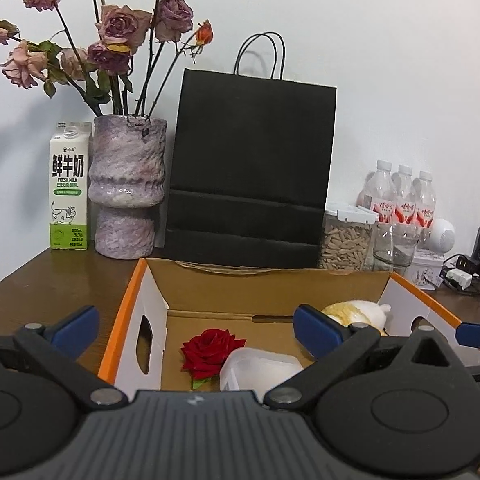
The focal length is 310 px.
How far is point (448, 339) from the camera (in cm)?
22.6
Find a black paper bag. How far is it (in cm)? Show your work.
Position in the image: (253, 171)
Endpoints: (171, 163), (328, 181)
Size in pixels = √((328 - 171)² + (181 - 163)²) = 158 px
True size ≈ 25.6 cm
Distance from the camera = focal length × true size / size in pixels = 310 × 25.6 / 158 = 50.2 cm
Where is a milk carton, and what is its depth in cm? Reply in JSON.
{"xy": [69, 187], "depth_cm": 51.0}
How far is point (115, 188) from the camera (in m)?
0.475
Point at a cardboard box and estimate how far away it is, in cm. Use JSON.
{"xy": [122, 318], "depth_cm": 21.5}
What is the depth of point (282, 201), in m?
0.480
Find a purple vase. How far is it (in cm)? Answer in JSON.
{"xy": [127, 187], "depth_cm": 47.7}
